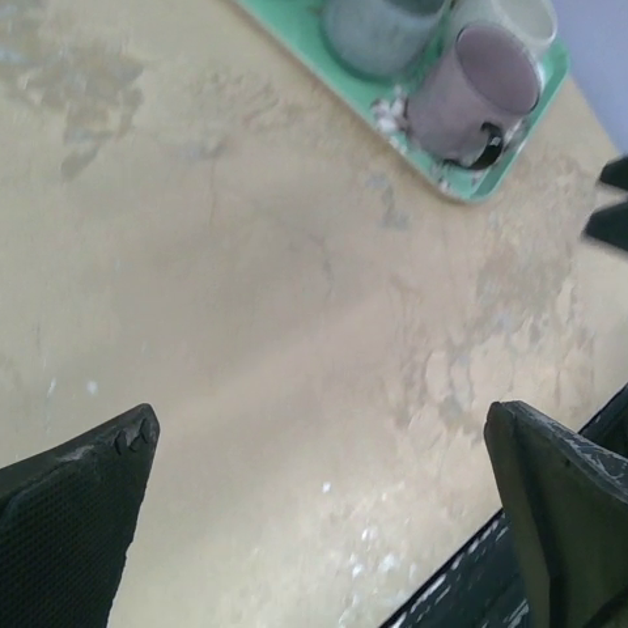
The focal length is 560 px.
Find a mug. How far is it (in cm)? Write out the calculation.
Position in the image: (475, 97)
Endpoints: (433, 155), (520, 42)
Apparent size = √((520 - 433)² + (155 - 42)²) = 143 px
Actual size ≈ 11.7 cm
Depth = focal length × actual size / apparent size = 560 × 11.7 / 143 = 45.8 cm
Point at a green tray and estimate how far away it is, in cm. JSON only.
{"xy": [287, 29], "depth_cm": 48.5}
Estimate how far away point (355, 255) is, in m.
0.454
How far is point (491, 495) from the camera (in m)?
0.446
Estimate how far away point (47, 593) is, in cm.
9.6
